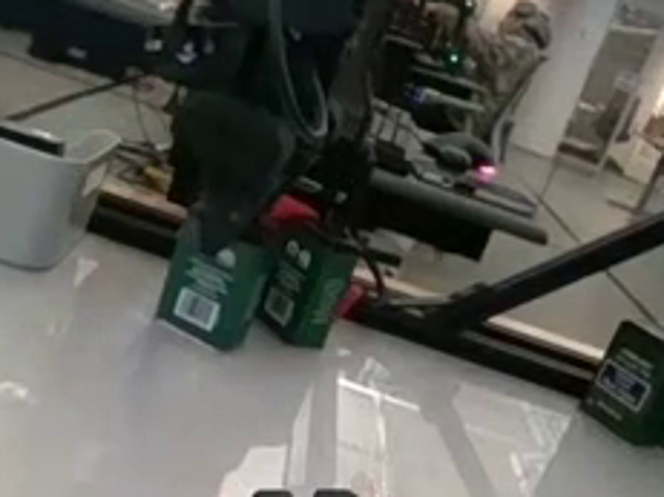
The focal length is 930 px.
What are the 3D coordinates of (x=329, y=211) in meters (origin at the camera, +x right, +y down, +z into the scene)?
(-0.004, -0.026, 0.694)

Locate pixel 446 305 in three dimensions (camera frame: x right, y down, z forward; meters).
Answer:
(0.091, 0.048, 0.775)

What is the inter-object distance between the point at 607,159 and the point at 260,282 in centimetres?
398.0

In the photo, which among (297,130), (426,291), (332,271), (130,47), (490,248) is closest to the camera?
(297,130)

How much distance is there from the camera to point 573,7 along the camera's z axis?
4333 millimetres

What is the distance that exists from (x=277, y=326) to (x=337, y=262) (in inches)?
2.52

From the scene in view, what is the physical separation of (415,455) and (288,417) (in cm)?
8.1

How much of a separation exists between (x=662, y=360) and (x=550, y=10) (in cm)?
386.5

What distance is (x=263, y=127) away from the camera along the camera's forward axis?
1.590ft

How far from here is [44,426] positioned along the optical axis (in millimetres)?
423

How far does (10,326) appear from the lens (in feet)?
1.676

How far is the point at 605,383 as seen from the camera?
74.7 cm

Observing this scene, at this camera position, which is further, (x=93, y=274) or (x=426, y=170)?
(x=426, y=170)

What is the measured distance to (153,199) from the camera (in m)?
0.793

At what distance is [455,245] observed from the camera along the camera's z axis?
1.113 metres

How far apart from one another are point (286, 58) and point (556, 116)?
403.4 centimetres

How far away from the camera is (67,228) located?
609 mm

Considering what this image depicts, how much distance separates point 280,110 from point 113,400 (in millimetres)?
173

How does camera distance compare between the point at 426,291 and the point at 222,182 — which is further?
the point at 426,291

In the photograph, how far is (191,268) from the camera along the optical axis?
58.8 centimetres

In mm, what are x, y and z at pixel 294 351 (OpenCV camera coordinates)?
(-27, 72, 640)

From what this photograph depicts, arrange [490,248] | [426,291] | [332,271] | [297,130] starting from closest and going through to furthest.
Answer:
1. [297,130]
2. [332,271]
3. [426,291]
4. [490,248]

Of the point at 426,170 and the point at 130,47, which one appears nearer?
the point at 130,47
